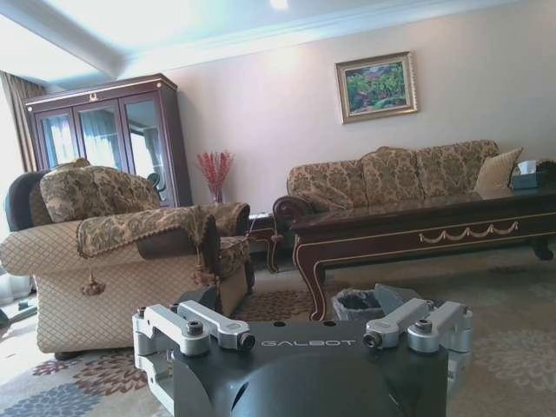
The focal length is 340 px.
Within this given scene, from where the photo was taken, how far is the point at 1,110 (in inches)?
135.06

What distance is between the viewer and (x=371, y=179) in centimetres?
339.4

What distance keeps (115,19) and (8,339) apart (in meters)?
2.805

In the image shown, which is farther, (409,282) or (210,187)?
(210,187)

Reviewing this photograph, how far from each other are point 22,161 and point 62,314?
2.768 m

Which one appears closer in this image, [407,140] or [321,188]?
[321,188]

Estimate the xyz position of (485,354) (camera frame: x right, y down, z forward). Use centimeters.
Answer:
(73.0, 50.3, 120.8)

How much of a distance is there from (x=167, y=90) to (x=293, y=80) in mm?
1347

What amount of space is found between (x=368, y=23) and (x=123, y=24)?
2.480 m

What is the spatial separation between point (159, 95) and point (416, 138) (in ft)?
8.866

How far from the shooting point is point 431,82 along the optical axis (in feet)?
11.701

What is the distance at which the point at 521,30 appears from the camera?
3.445 metres

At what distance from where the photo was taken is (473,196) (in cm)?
183.3

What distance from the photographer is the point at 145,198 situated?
2305mm

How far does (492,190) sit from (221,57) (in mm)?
3028

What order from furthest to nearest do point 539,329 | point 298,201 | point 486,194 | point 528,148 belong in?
1. point 528,148
2. point 298,201
3. point 486,194
4. point 539,329

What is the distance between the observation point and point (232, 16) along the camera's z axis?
3394mm

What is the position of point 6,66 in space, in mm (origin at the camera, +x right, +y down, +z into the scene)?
(-2692, -1449, 3342)

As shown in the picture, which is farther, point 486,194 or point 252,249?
point 252,249

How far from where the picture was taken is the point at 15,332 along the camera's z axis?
2265mm

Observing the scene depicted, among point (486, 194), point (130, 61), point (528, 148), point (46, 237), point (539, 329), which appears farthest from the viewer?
point (130, 61)

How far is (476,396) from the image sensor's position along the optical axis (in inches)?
38.97

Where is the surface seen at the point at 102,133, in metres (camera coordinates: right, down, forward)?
(-1.876, -0.846, 3.587)
